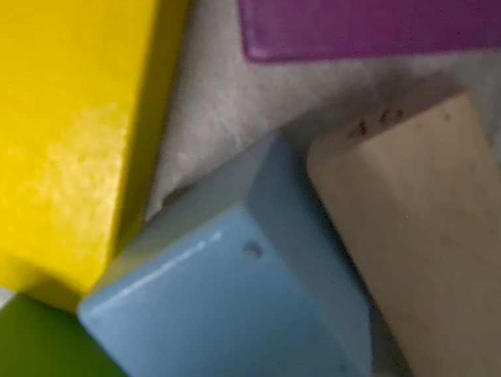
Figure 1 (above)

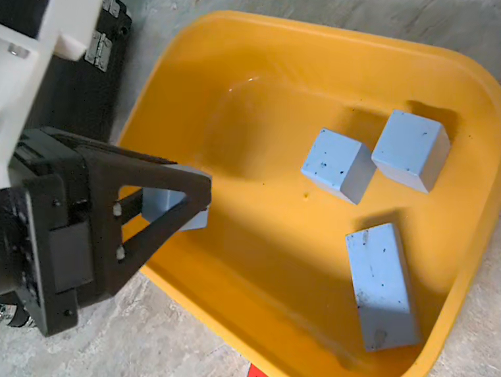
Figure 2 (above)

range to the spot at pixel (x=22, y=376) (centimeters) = 41
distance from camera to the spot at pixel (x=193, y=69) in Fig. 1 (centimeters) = 8
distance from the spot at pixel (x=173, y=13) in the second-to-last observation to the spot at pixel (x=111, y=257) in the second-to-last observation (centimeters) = 4
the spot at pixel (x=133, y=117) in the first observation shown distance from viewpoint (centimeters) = 7
